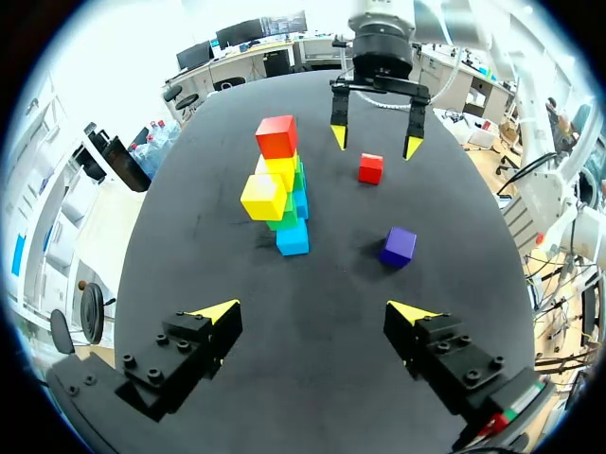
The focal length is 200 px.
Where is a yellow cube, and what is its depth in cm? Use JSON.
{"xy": [263, 194], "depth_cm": 15.9}
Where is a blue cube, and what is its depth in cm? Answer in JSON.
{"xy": [291, 241], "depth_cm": 20.3}
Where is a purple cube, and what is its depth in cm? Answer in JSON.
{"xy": [399, 250], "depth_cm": 18.7}
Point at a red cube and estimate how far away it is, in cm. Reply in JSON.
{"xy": [371, 165], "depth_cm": 24.7}
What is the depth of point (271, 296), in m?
0.206
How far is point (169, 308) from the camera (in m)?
0.202
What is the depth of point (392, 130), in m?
0.332
